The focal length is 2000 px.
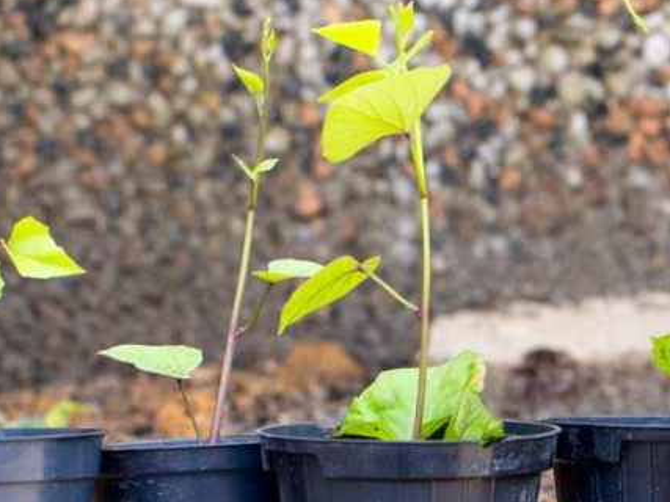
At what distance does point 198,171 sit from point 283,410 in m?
0.56

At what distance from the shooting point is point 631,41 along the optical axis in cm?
405

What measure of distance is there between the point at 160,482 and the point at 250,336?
201 cm

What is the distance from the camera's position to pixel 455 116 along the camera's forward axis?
13.4 feet

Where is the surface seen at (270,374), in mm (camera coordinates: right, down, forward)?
(-133, 256, 4154)

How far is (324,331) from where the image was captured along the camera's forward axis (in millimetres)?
4150

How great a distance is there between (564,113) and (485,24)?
245 millimetres

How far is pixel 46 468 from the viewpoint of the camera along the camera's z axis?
2.09 metres

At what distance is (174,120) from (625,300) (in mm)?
1010

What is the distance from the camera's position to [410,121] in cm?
208

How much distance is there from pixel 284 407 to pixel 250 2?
0.85m

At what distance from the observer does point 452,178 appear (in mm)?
4080

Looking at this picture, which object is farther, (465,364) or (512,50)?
(512,50)

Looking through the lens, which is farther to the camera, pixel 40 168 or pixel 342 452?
pixel 40 168

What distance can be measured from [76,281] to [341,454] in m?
2.32

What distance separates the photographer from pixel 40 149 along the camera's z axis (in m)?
4.26

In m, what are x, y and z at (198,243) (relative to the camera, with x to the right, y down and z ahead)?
(-0.28, -0.01, 4.19)

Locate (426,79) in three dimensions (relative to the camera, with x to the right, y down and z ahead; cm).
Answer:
(9, -17, 202)

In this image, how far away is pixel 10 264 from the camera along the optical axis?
4177 millimetres

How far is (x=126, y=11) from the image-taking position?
166 inches

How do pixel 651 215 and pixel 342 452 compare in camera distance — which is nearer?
pixel 342 452
